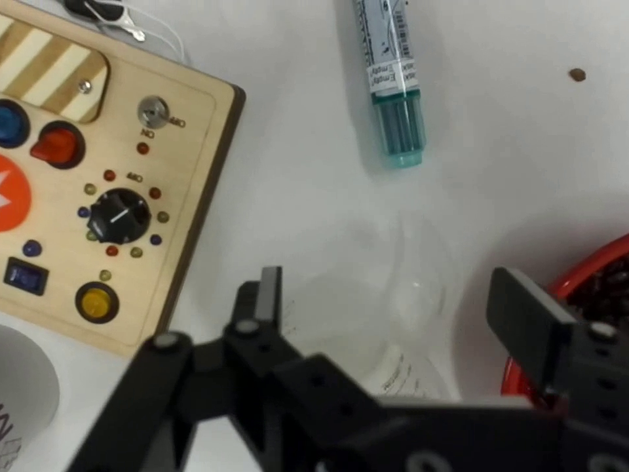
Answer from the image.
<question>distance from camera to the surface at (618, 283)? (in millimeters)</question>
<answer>The depth is 248 millimeters.</answer>
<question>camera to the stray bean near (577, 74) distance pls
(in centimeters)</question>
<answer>Around 23.8 centimeters.</answer>
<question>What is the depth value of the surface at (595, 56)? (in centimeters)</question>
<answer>The camera is 23.5 centimeters from the surface at (595, 56).</answer>
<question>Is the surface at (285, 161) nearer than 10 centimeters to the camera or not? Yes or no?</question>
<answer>no</answer>
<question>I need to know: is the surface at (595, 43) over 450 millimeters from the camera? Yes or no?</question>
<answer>no</answer>
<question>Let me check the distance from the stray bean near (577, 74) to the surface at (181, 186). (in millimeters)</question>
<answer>About 198 millimeters apart.</answer>
